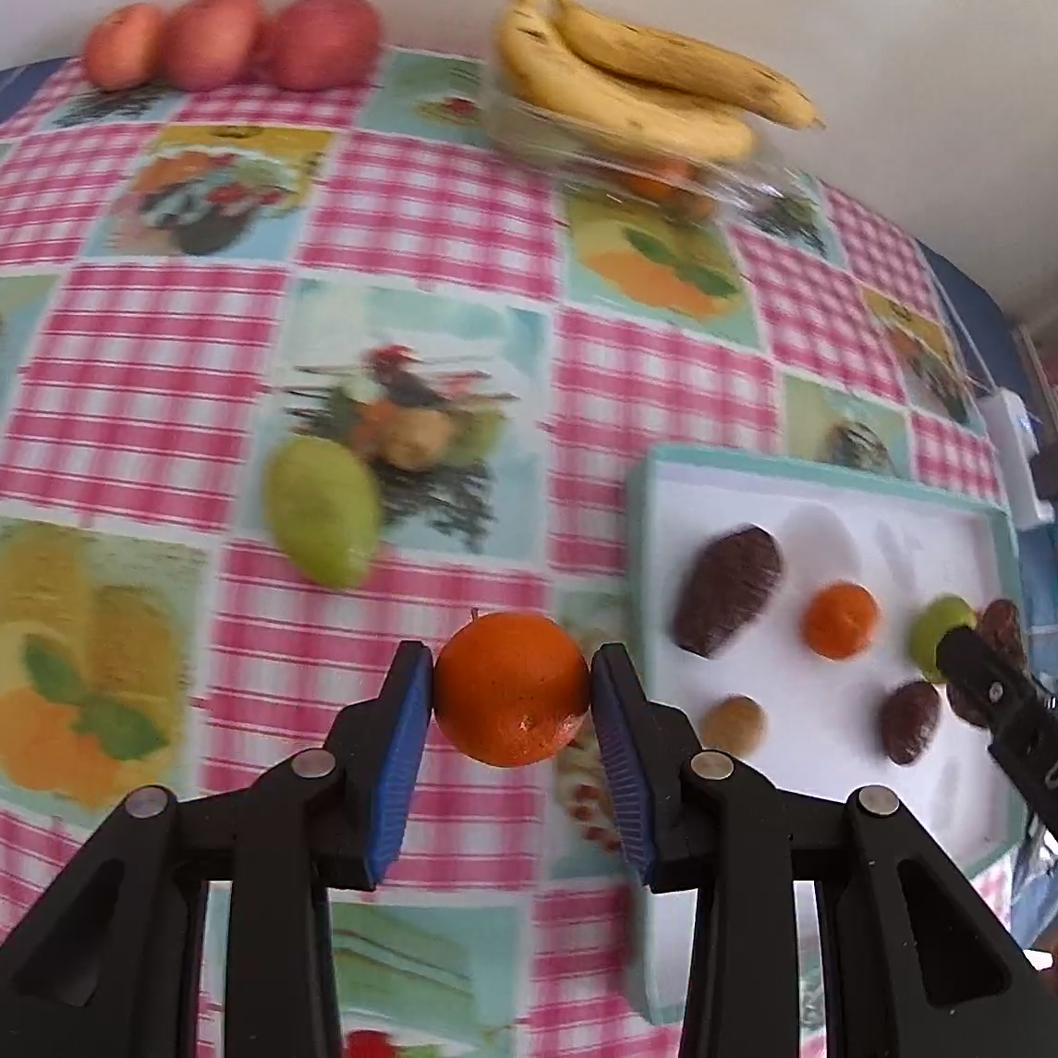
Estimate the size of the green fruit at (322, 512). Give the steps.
Actual size ≈ 4.8 cm
Edges: (322, 438), (322, 586)
Apparent size = 586 − 438 = 148 px
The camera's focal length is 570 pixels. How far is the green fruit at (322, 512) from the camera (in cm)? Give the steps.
Depth = focal length × actual size ÷ apparent size = 570 × 4.8 ÷ 148 = 18.5 cm
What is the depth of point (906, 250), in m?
0.390
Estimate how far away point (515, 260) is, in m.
0.257
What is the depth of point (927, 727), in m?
0.204
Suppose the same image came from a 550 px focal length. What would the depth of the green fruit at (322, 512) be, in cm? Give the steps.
Depth = focal length × actual size ÷ apparent size = 550 × 4.8 ÷ 148 = 17.8 cm
